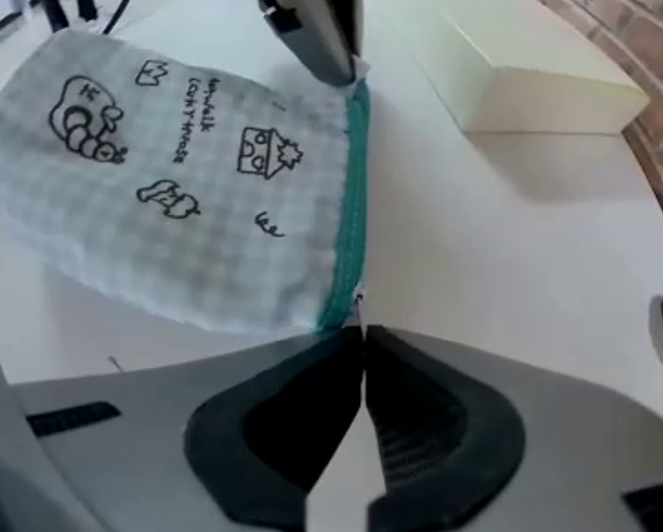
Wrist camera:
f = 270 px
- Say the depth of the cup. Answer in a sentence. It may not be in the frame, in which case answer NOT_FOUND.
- NOT_FOUND
- Point to the teal zipper, then give the depth in cm. It may not be in the frame, in which case answer NOT_FOUND.
- <354, 208>, 11.9 centimeters
